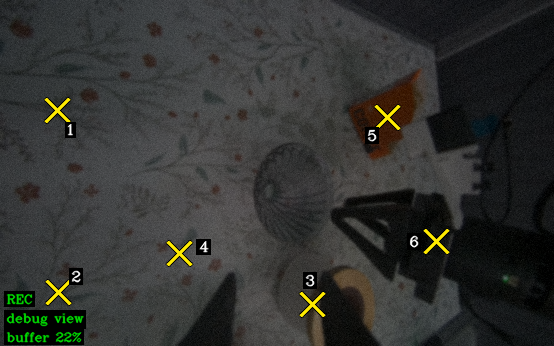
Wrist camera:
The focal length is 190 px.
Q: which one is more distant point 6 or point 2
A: point 2
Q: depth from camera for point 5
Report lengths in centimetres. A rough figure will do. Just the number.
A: 34
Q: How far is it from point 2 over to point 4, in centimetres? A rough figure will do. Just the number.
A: 11
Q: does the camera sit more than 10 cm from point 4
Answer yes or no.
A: Yes
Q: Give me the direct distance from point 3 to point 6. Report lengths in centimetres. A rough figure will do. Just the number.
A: 14
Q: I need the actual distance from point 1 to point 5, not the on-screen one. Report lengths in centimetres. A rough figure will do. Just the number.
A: 44
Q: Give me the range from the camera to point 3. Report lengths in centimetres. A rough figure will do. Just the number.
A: 21
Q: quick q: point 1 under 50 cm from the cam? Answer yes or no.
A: Yes
